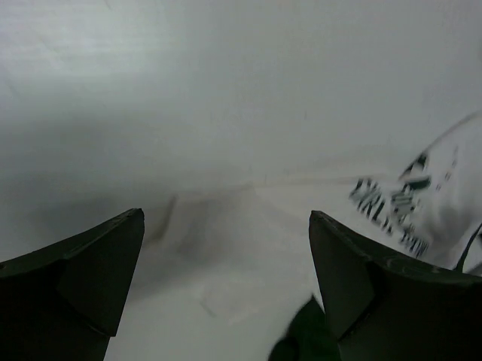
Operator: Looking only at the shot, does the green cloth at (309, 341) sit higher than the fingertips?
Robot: no
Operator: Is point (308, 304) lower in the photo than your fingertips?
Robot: yes
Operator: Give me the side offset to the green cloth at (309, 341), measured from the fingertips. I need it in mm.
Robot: 92 mm right
